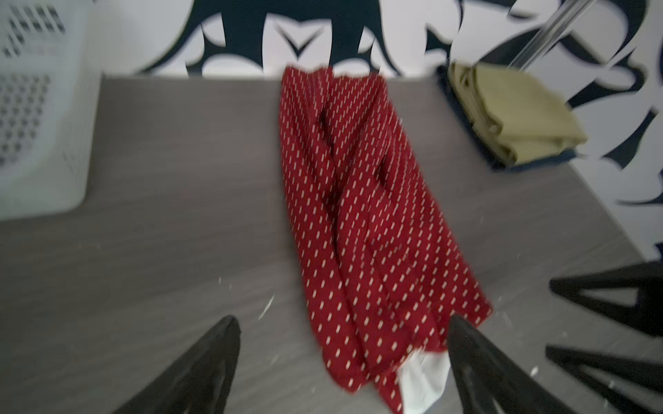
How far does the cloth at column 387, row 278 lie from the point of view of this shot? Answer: 0.239 metres
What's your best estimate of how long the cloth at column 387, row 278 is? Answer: 0.416 metres
